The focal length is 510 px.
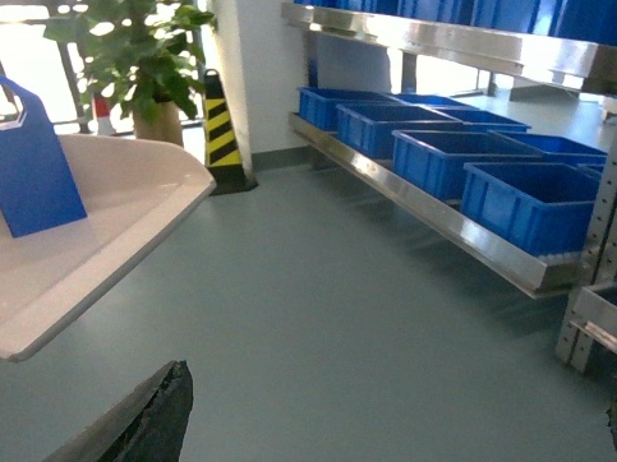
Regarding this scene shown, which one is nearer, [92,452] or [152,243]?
[92,452]

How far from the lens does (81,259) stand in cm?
29.9

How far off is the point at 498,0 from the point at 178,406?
1502 millimetres

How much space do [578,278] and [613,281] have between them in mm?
98

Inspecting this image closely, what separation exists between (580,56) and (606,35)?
18.6cm

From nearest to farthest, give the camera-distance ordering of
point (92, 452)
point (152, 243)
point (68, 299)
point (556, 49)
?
point (92, 452) → point (68, 299) → point (152, 243) → point (556, 49)

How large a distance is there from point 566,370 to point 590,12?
992mm

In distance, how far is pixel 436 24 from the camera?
1.549m

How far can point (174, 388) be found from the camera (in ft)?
0.293

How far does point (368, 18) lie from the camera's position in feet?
6.335

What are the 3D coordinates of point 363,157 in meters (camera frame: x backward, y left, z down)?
(-2.191, -0.238, -0.310)

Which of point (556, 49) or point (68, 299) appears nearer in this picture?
point (68, 299)

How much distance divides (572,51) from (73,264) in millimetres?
1168

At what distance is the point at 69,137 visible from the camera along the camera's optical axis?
0.364 metres

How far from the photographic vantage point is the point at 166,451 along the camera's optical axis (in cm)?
8.8

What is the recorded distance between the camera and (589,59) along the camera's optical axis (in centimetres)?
108.0

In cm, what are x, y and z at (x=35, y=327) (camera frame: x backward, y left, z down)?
(-22.9, 11.8, 4.2)

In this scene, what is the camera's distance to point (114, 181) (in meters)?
0.372

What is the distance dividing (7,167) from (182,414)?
284 mm

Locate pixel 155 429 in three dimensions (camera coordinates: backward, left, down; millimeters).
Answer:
(-82, 25, 32)

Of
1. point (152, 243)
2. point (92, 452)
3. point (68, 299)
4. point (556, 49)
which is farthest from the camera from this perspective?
point (556, 49)

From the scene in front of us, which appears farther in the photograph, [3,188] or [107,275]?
[3,188]

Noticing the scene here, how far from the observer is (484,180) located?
152.8 cm
